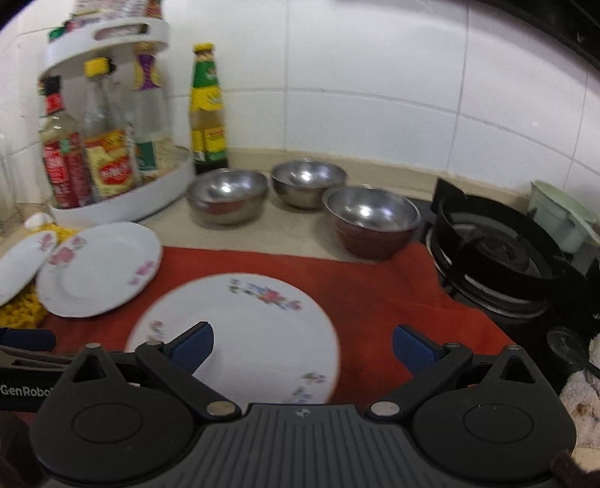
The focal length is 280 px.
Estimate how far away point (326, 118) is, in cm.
45.5
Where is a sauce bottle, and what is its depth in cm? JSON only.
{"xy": [209, 144], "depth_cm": 44.4}
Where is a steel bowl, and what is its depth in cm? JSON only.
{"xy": [351, 210], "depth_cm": 33.2}
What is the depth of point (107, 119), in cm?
25.3
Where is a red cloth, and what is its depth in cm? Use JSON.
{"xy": [365, 300], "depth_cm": 25.3}
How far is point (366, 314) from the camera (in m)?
0.239
